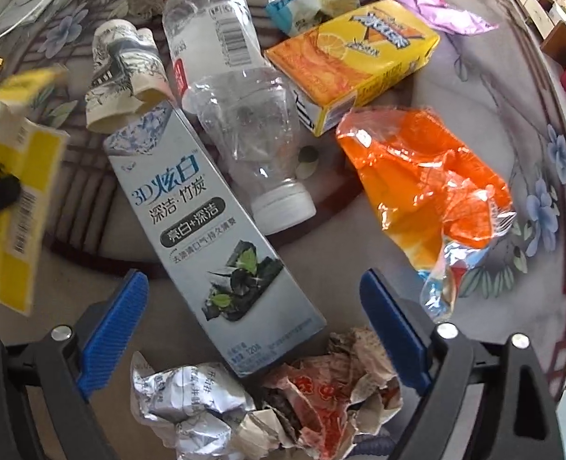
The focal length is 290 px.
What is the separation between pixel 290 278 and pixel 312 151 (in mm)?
89

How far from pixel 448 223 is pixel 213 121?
0.415 feet

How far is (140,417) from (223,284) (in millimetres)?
81

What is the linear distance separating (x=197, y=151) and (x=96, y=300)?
0.119 metres

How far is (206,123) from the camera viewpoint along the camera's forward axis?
140mm

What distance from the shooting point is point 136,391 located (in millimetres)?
115

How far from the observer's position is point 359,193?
0.579ft

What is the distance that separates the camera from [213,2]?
13.1 centimetres

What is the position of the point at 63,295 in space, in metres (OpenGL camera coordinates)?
(-0.149, -0.051, -0.156)

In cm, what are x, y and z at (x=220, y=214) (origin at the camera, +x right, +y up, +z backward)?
(-2.9, 0.7, -13.4)

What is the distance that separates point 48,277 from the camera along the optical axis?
0.158m

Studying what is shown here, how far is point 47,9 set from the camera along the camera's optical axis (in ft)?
0.700

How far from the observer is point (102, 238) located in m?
0.165

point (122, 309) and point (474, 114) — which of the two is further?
point (474, 114)

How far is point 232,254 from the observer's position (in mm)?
131

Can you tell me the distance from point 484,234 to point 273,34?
21.1 cm

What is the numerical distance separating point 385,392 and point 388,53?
7.87 inches

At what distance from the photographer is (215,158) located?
0.177m

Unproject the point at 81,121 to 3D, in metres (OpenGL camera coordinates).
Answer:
(-0.161, 0.083, -0.180)

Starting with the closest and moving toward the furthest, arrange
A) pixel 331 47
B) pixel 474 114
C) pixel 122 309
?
pixel 122 309
pixel 331 47
pixel 474 114

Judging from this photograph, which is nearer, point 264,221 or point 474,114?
point 264,221

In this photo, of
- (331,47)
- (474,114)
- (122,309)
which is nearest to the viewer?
(122,309)

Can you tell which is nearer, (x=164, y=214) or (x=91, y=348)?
(x=91, y=348)
